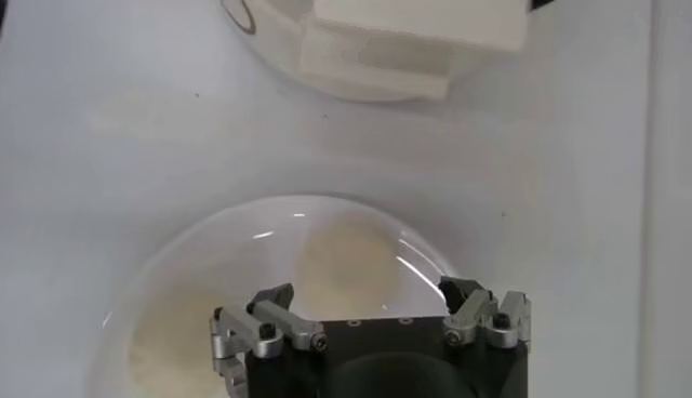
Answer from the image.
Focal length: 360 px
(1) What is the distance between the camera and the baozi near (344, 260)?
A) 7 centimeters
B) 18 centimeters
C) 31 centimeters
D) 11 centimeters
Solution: C)
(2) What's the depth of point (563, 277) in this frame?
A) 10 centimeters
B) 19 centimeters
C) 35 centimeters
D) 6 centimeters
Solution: C)
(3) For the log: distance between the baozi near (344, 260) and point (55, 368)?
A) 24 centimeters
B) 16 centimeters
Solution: A)
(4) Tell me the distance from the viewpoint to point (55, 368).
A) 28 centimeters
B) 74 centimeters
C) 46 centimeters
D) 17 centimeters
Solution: A)
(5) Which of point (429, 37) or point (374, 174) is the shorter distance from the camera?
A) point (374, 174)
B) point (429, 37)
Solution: B)
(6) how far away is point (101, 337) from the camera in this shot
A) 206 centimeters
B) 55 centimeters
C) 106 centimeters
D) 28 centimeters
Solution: D)
